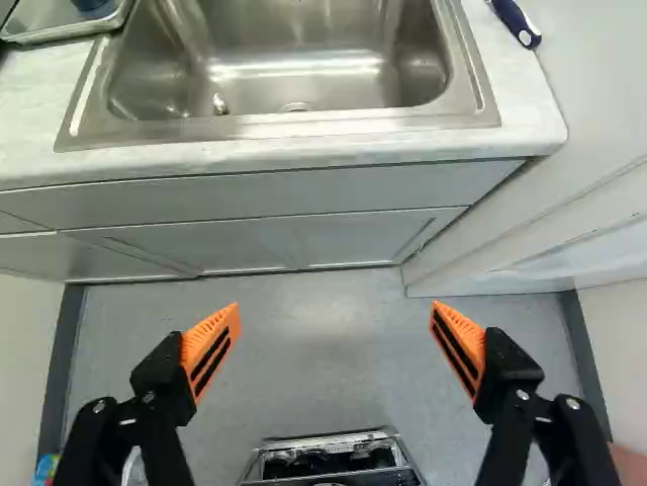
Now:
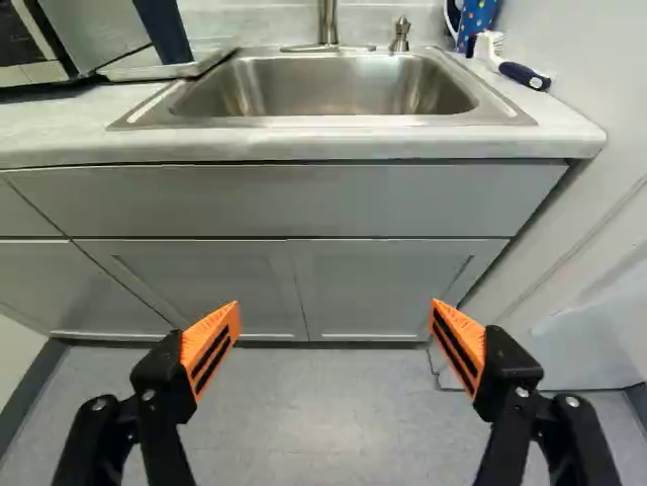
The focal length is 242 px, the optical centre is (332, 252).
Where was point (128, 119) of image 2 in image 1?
[71, 130]
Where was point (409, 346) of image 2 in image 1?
[384, 267]
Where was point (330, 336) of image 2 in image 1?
[315, 266]
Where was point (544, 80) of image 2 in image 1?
[534, 37]
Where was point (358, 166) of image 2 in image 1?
[321, 171]
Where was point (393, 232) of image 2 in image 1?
[362, 208]
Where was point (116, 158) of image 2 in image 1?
[77, 179]
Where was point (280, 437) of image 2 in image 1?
[284, 339]
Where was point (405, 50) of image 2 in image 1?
out of view
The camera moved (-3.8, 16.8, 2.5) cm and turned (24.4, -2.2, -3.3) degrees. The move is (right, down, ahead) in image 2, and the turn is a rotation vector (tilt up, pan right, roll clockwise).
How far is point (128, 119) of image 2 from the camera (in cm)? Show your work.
Match in image 1: (71, 130)
Lens distortion: too large to triangulate
Depth ≈ 37.0 cm
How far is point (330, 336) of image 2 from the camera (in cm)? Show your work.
Match in image 1: (315, 266)
Lens distortion: small
With the camera's turn undone = (315, 266) rotated by (-24.4, 2.2, 3.3) degrees = (319, 378)
Disparity in y = 378 − 336 = 42 px
Pixels from centre = 378 − 252 = 126 px
Depth = (focal length × move down − pixels from centre × move ahead) ÷ disparity = (242 × 16.8 − 126 × 2.5) ÷ 42 = (4065.6 − 315) ÷ 42 = 3750.6 ÷ 42 = 89.3 cm
